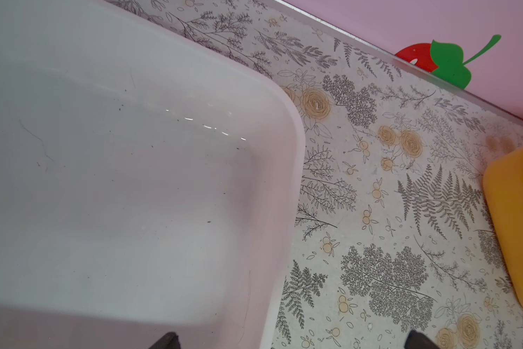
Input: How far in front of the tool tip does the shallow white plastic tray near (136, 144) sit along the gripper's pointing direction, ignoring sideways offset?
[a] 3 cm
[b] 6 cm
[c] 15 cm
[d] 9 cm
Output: [c]
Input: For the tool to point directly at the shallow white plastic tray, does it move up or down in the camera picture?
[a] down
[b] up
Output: [b]
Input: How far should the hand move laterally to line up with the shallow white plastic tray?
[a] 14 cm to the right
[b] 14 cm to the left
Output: [b]
